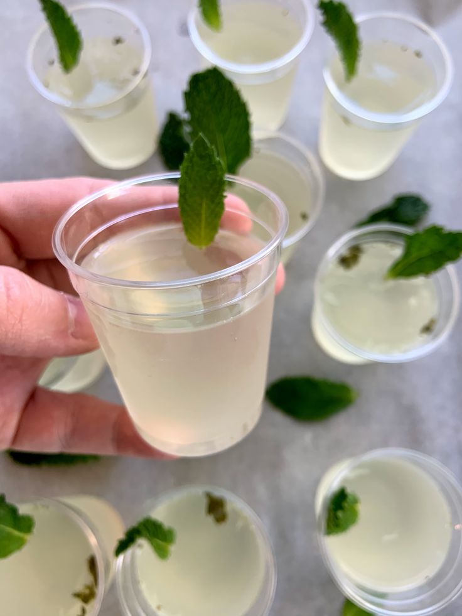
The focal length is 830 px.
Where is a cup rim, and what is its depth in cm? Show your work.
Location: (176, 282)
Endpoints: (52, 243), (285, 228)
Size in pixels = √((285 - 52)² + (243 - 228)²) = 233 px
True size ≈ 5.6 cm
Distance = focal length × true size / size in pixels = 830 × 5.6 / 233 = 19.9 cm
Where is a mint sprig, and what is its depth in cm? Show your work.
Location: (201, 193)
Endpoints: (201, 135), (201, 247)
Size in pixels = 247 - 135 = 112 px
True size ≈ 2.8 cm
Distance = focal length × true size / size in pixels = 830 × 2.8 / 112 = 20.8 cm
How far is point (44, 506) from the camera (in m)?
0.278
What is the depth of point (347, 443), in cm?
30.9
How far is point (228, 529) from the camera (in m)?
0.284
